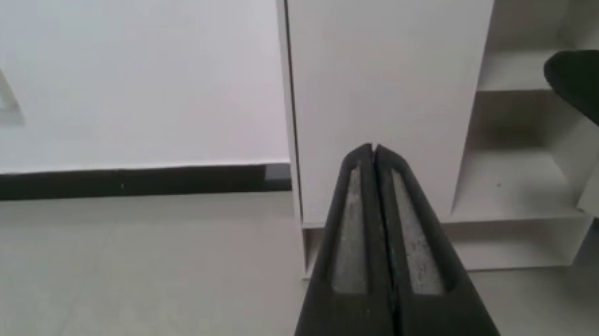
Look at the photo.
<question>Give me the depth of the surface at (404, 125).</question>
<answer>About 52.7 cm.</answer>
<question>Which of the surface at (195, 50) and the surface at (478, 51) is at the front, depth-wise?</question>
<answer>The surface at (478, 51).</answer>
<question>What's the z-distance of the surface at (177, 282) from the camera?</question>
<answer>About 71.7 cm.</answer>
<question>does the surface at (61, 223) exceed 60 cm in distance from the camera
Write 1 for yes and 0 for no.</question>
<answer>1</answer>
